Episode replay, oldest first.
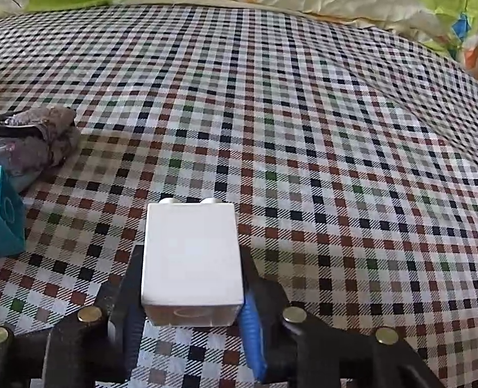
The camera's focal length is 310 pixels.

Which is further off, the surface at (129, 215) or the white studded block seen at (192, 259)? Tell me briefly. Farther: the surface at (129, 215)
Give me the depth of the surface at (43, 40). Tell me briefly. The camera is 255mm from the surface at (43, 40).
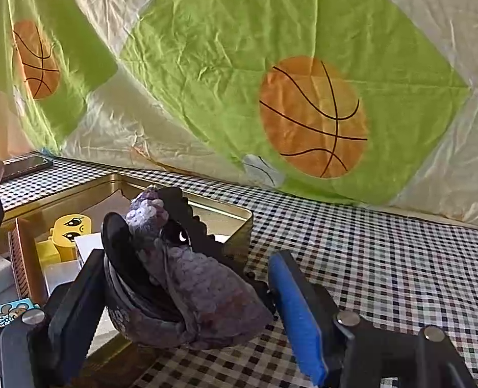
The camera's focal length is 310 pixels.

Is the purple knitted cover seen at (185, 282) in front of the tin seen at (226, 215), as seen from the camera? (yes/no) Yes
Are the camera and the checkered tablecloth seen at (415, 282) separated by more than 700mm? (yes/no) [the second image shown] No
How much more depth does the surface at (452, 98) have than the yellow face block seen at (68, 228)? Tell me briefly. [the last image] The surface at (452, 98) sits 82mm further back.
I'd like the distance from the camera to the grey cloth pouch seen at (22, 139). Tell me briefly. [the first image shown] I'd estimate 128mm.
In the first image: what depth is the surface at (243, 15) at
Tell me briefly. Somewhere near 318mm.
